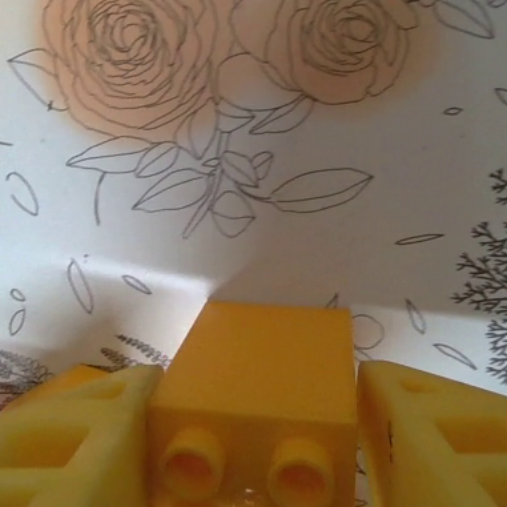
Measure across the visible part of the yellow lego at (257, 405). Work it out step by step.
Physical size ~ 3.1 cm
Edge pixels: (149, 405), (357, 405)
Size in the image = 357 - 149 = 208 px
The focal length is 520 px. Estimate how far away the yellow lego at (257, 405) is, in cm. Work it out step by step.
Depth = focal length * physical size / size in the image = 520 * 3.1 / 208 = 7.8 cm
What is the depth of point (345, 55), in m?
0.100
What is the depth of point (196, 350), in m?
0.093
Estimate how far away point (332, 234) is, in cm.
10.8
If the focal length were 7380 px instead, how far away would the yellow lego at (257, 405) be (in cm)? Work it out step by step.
Depth = focal length * physical size / size in the image = 7380 * 3.1 / 208 = 110.0 cm
